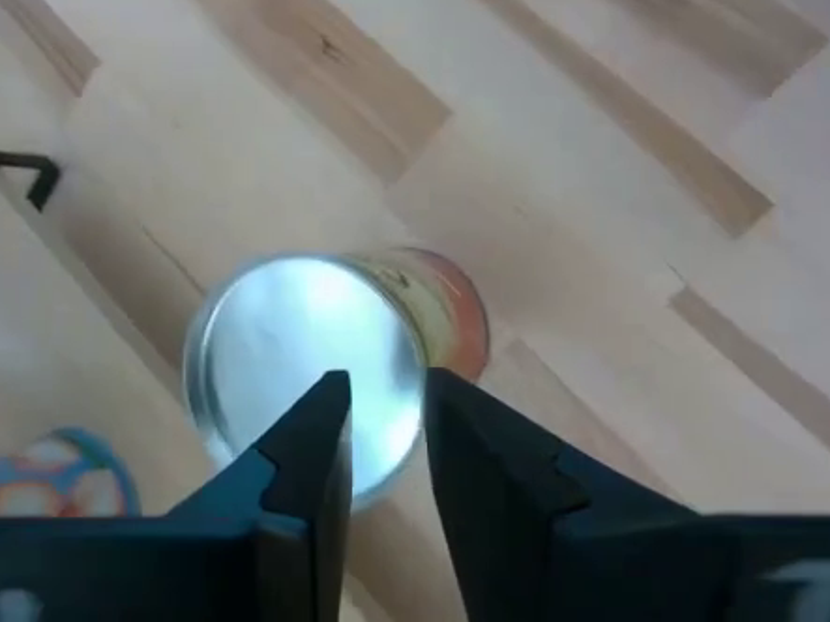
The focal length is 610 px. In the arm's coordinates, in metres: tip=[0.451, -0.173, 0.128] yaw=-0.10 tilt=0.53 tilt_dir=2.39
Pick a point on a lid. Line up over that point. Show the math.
Lid: at (304, 321)
Where the gripper would land: (503, 329)
Error right in the picture ≈ -0.033 m
Error up in the picture ≈ 0.010 m
Picture right, in the arm's axes = (cos(yaw), sin(yaw)) = (cos(-0.10), sin(-0.10)) = (0.995, -0.100)
Picture up, in the arm's axes = (-sin(yaw), cos(yaw)) = (0.100, 0.995)
Move = error right × picture right + error up × picture up = -0.033 × (0.995, -0.100) + 0.010 × (0.100, 0.995) = (-0.032, 0.013) m
Goal = tip + move = (0.451, -0.173) + (-0.032, 0.013) = (0.419, -0.160) m
Distance to move = √((-0.032)² + 0.013²) = 0.035 m
Already lined up (within 0.02 m)? 0.035 ≥ 0.02, so no
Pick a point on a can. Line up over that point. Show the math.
Can: at (62, 480)
Where the gripper would land: (503, 329)
Error right in the picture ≈ -0.151 m
Error up in the picture ≈ -0.057 m
Picture right, in the arm's axes = (cos(yaw), sin(yaw)) = (cos(-0.10), sin(-0.10)) = (0.995, -0.100)
Picture up, in the arm's axes = (-sin(yaw), cos(yaw)) = (0.100, 0.995)
Move = error right × picture right + error up × picture up = -0.151 × (0.995, -0.100) + (-0.057) × (0.100, 0.995) = (-0.156, -0.042) m
Goal = tip + move = (0.451, -0.173) + (-0.156, -0.042) = (0.295, -0.215) m
Distance to move = √((-0.156)² + (-0.042)²) = 0.162 m
Already lined up (within 0.02 m)? 0.162 ≥ 0.02, so no
